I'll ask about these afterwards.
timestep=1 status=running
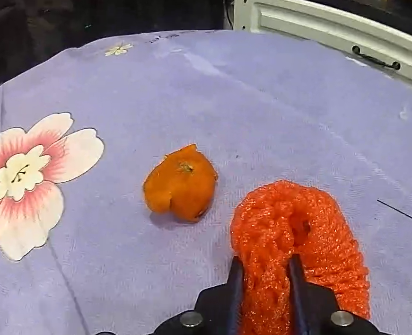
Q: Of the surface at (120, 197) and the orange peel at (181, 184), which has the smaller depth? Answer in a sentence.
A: Out of the surface at (120, 197) and the orange peel at (181, 184), closest to the camera is the orange peel at (181, 184).
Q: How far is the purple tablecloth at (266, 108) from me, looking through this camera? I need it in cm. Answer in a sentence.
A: The purple tablecloth at (266, 108) has a depth from the camera of 24.3 cm.
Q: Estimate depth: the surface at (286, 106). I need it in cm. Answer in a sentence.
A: The scene depth at the surface at (286, 106) is 24.4 cm.
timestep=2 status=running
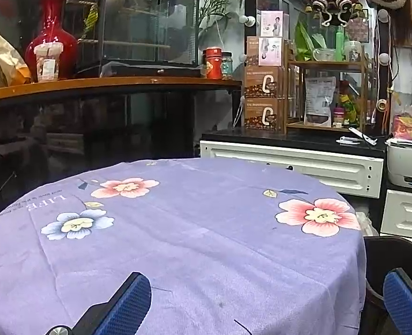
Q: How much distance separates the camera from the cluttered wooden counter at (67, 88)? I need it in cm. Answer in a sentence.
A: The scene depth at the cluttered wooden counter at (67, 88) is 77.9 cm.
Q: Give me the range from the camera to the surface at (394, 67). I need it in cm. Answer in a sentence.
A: The surface at (394, 67) lies at roughly 107.0 cm from the camera.
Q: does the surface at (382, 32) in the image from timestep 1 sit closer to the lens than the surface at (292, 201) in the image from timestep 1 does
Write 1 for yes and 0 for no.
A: 0
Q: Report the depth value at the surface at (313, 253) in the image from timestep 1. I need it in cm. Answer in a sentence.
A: The range from the camera to the surface at (313, 253) in the image from timestep 1 is 11.7 cm.
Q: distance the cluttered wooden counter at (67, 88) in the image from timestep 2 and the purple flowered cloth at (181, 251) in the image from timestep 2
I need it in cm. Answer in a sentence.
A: The real-world distance between the cluttered wooden counter at (67, 88) in the image from timestep 2 and the purple flowered cloth at (181, 251) in the image from timestep 2 is approximately 65.2 cm.
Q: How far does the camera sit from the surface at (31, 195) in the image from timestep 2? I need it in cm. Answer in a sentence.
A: The surface at (31, 195) in the image from timestep 2 is at a depth of 66.0 cm.
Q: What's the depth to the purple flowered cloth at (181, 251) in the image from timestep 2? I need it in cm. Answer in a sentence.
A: The distance between the camera and the purple flowered cloth at (181, 251) in the image from timestep 2 comes out to 38.7 cm.
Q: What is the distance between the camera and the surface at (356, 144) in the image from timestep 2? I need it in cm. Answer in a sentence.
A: Relative to the camera, the surface at (356, 144) in the image from timestep 2 sits at a depth of 96.6 cm.
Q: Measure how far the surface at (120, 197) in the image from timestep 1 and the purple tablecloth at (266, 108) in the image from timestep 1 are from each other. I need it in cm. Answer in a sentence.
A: The vector from the surface at (120, 197) in the image from timestep 1 to the purple tablecloth at (266, 108) in the image from timestep 1 has a length of 14.1 cm.
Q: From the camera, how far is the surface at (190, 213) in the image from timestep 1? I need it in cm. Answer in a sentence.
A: The z-distance from the camera to the surface at (190, 213) in the image from timestep 1 is 16.4 cm.
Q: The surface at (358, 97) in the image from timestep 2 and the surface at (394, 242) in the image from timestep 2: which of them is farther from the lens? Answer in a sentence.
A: Between the surface at (358, 97) in the image from timestep 2 and the surface at (394, 242) in the image from timestep 2, the greater distance from the camera belongs to the surface at (358, 97) in the image from timestep 2.
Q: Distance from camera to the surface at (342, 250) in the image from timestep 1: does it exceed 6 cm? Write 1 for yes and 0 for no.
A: 1
